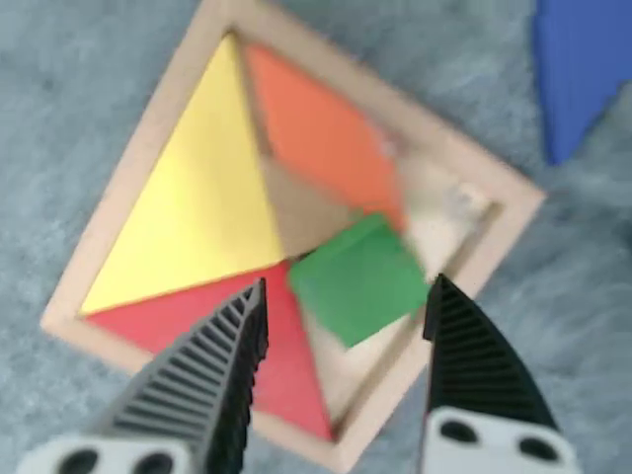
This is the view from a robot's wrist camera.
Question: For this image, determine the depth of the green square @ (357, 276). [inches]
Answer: 5.6 in.

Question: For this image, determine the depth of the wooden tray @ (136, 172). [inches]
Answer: 5.4 in.

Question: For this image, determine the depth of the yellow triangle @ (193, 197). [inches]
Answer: 5.5 in.

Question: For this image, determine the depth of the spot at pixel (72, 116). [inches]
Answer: 5.6 in.

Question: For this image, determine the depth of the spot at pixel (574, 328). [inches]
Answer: 6.6 in.

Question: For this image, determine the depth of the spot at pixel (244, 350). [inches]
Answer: 4.0 in.

